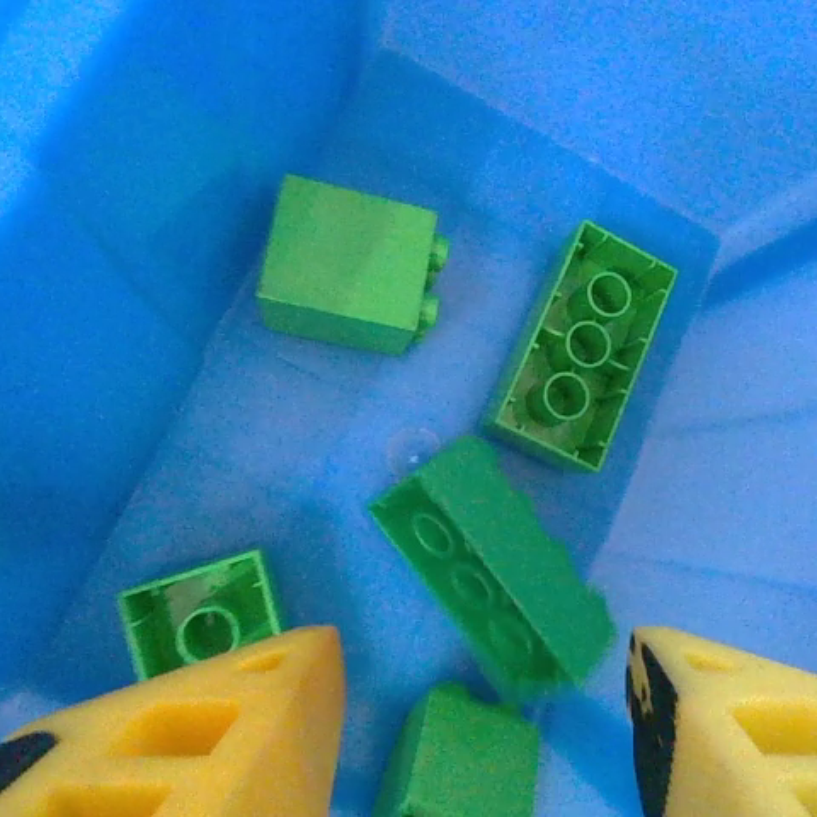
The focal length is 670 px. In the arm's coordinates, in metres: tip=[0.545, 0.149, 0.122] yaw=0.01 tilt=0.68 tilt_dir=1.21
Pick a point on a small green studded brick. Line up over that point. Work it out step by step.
Small green studded brick: at (467, 756)
Where the gripper would land: (388, 595)
Offset right in the image ≈ 0.016 m
Offset up in the image ≈ -0.035 m
Image right, in the arm's axes = (cos(yaw), sin(yaw)) = (cos(0.01), sin(0.01)) = (1.000, 0.010)
Image up, in the arm's axes = (-sin(yaw), cos(yaw)) = (-0.010, 1.000)
Move = offset right · image right + offset up · image up = 0.016 · (1.000, 0.010) + (-0.035) · (-0.010, 1.000) = (0.016, -0.035) m
Goal = tip + move = (0.545, 0.149) + (0.016, -0.035) = (0.561, 0.114) m
Length of the move = √(0.016² + (-0.035)²) = 0.038 m
Lined up before moving (within 0.02 m)? 0.038 ≥ 0.02, so no
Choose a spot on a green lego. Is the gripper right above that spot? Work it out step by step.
Green lego: at (353, 259)
Where the gripper would land: (388, 595)
Offset right in the image ≈ -0.014 m
Offset up in the image ≈ 0.082 m
Image right, in the arm's axes = (cos(yaw), sin(yaw)) = (cos(0.01), sin(0.01)) = (1.000, 0.010)
Image up, in the arm's axes = (-sin(yaw), cos(yaw)) = (-0.010, 1.000)
Move = offset right · image right + offset up · image up = -0.014 · (1.000, 0.010) + 0.082 · (-0.010, 1.000) = (-0.015, 0.082) m
Goal = tip + move = (0.545, 0.149) + (-0.015, 0.082) = (0.530, 0.231) m
Length of the move = √((-0.015)² + 0.082²) = 0.083 m
Lined up (within 0.02 m)? 0.083 ≥ 0.02, so no
